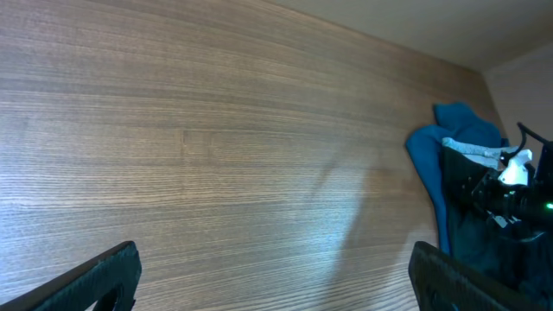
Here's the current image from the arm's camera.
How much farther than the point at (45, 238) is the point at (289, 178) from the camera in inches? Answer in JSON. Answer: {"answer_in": 6.1}
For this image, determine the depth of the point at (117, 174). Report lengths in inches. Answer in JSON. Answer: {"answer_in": 12.8}
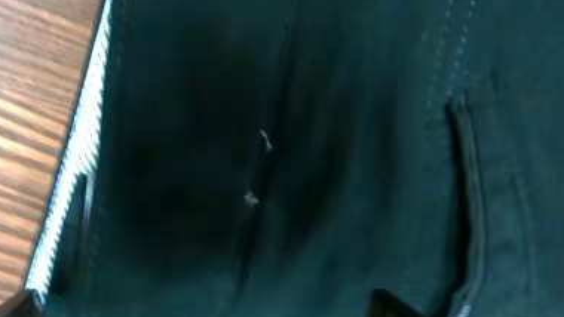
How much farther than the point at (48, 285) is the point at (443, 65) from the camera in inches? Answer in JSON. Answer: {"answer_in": 1.0}
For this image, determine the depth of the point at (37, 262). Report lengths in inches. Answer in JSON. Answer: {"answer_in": 6.1}
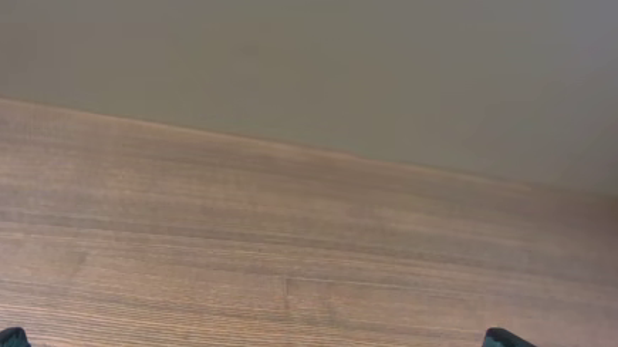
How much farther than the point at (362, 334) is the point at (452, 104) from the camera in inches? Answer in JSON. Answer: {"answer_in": 11.5}
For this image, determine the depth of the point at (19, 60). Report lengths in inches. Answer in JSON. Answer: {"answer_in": 20.8}
